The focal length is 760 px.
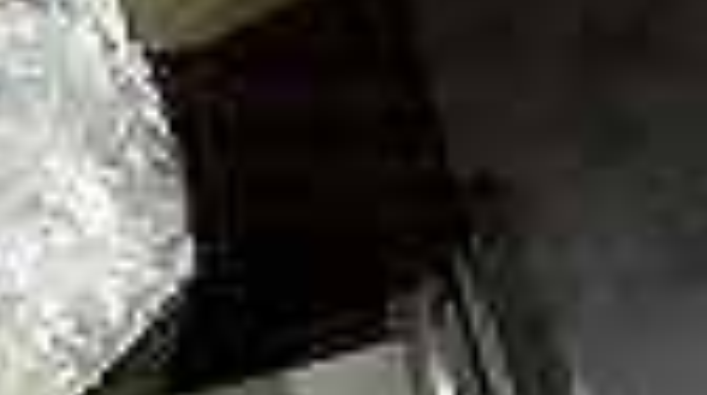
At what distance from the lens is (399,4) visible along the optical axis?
487mm

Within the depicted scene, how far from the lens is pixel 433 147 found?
45.3 centimetres

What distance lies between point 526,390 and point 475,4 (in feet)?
0.747

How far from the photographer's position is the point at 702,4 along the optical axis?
1.326ft

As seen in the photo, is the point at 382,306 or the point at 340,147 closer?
the point at 382,306

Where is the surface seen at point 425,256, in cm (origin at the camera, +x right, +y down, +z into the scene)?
(4.1, 3.4, 43.9)

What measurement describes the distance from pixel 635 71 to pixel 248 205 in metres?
0.251

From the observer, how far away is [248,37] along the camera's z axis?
54.3cm

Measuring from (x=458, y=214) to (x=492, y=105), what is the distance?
0.067 m

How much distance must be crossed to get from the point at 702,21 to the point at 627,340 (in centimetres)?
17.2

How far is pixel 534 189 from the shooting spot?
0.421 m

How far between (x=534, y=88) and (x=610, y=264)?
0.109m

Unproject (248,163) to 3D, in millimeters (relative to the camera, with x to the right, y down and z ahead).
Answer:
(-71, -23, 515)

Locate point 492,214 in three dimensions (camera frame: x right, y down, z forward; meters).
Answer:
(0.078, 0.010, 0.427)

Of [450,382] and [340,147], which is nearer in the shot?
[450,382]

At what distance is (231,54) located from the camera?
21.54 inches

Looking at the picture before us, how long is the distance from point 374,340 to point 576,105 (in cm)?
17.3

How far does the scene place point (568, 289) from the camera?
40.2 cm

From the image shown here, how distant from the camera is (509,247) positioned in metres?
0.419

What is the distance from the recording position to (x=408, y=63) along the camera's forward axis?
1.556 feet
